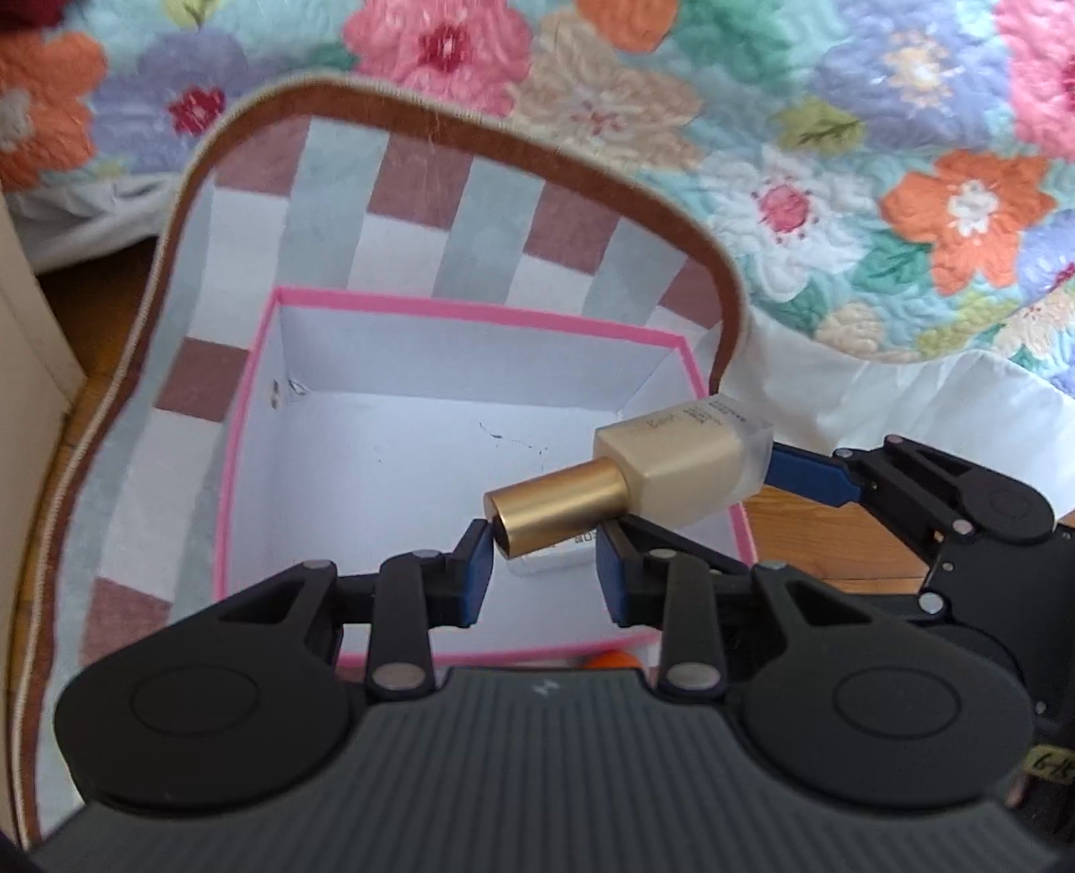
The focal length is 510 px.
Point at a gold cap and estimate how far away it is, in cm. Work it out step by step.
Pixel: (558, 497)
Opposite edges: (547, 474), (569, 538)
Span in pixels = √((569 − 547)² + (538 − 474)²) = 68 px
Real span ≈ 2.1 cm
Distance from the camera = focal length × real span / span in pixels = 510 × 2.1 / 68 = 15.8 cm
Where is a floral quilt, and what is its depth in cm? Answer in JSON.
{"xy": [840, 135], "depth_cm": 25.3}
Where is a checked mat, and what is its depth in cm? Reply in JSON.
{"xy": [417, 195], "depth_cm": 36.3}
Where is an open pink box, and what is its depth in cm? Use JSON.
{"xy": [471, 313], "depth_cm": 31.0}
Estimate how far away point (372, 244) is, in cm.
36.9
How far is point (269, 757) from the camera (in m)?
0.041
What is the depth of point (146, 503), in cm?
26.6
